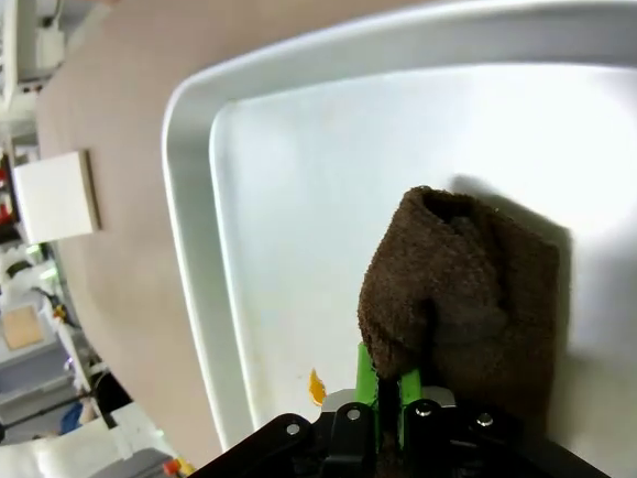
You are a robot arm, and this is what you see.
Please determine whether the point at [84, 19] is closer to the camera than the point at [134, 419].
no
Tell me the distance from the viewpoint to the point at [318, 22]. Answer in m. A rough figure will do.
around 0.16 meters
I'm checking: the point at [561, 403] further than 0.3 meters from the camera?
no
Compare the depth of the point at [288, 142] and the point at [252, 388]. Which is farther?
the point at [252, 388]
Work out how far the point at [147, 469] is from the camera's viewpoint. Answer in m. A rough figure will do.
around 3.00 meters
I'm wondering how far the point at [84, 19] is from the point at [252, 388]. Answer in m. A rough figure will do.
around 3.77 meters
